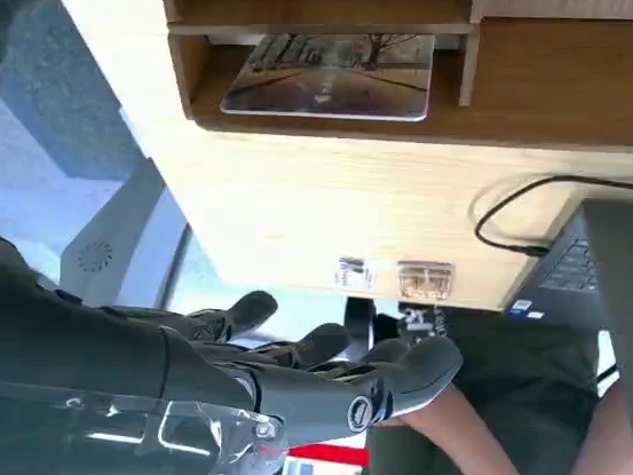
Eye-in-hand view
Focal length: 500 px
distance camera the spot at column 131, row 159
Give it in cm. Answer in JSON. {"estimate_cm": 175.5}
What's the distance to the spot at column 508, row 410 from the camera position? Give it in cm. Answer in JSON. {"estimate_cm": 79.6}
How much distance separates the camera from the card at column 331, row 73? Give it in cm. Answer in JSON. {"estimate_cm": 13.8}
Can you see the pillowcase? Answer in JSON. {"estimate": false}
